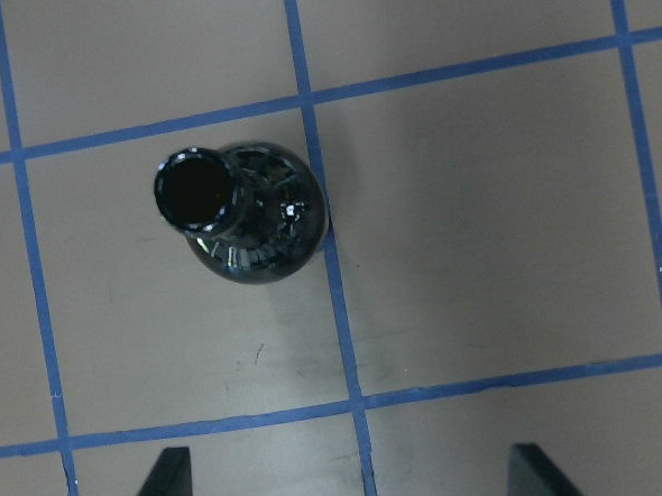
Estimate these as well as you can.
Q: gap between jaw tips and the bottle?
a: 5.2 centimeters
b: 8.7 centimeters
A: b
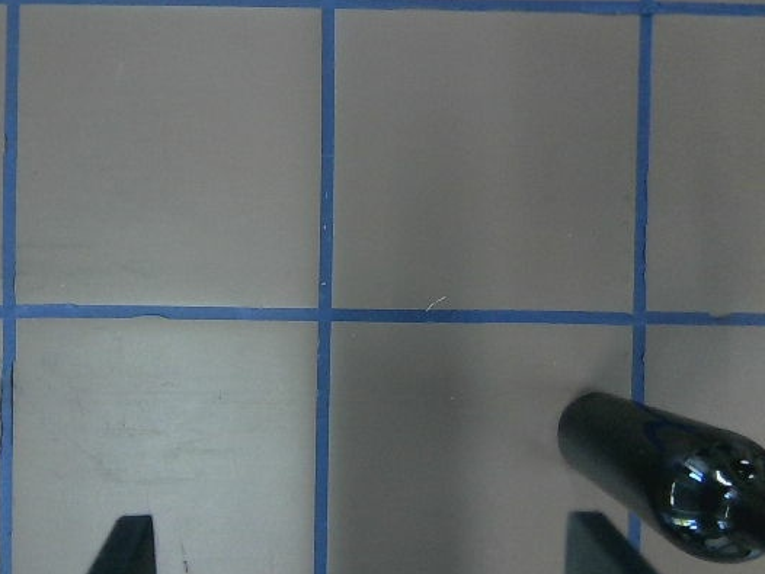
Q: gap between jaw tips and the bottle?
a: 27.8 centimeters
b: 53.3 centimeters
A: a
